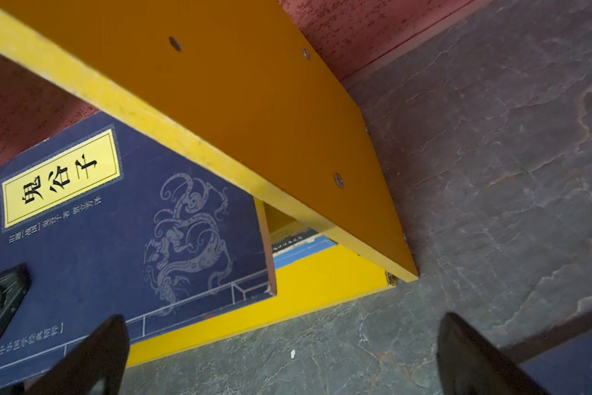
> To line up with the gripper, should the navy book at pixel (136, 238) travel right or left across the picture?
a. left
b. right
b
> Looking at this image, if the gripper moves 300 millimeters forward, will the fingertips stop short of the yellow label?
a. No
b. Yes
a
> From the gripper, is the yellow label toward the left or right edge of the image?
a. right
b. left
b
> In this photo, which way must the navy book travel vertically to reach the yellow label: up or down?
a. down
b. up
b
